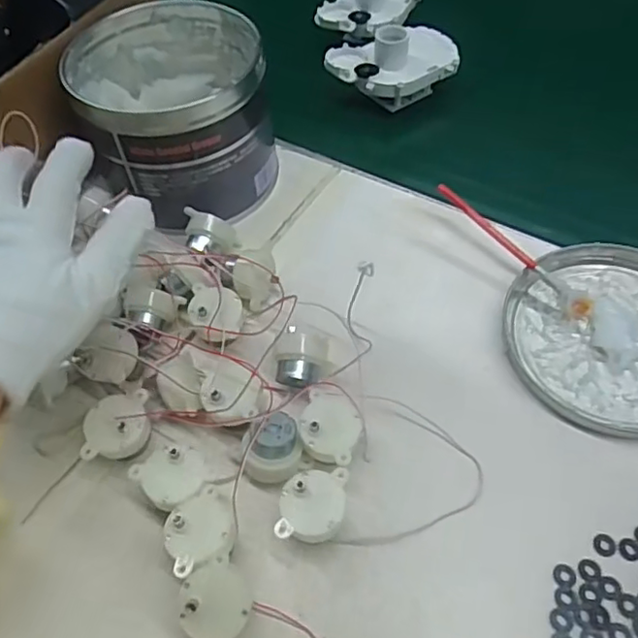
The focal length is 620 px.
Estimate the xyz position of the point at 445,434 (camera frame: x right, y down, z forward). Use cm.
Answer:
(7.0, 6.4, 34.1)

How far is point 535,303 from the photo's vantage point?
0.39 meters

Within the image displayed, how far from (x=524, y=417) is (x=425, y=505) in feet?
0.25

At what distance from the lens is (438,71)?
500 millimetres

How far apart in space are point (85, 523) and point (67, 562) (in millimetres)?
21

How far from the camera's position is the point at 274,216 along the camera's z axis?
44.4 centimetres

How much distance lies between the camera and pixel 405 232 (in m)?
0.42

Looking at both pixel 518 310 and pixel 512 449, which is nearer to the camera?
pixel 512 449

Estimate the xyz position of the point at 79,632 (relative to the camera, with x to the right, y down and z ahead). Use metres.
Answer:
(-0.112, 0.147, 0.290)

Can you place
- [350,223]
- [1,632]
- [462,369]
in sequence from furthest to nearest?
[350,223]
[462,369]
[1,632]

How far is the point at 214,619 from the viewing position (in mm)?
271

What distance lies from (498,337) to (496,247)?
6.9 cm

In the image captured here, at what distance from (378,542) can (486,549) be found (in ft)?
0.17

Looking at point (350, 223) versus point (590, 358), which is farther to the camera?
point (350, 223)

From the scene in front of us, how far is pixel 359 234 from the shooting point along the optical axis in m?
0.43

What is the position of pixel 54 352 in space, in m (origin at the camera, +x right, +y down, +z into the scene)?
(-0.120, 0.015, 0.280)

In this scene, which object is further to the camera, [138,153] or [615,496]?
[138,153]

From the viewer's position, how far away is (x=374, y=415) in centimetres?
34.6

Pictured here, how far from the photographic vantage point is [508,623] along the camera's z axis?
0.936 ft

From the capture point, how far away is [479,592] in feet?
0.96

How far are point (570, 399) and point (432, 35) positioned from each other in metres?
0.33

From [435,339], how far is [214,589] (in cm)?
18.8

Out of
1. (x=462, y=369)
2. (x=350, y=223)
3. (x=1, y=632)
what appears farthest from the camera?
(x=350, y=223)
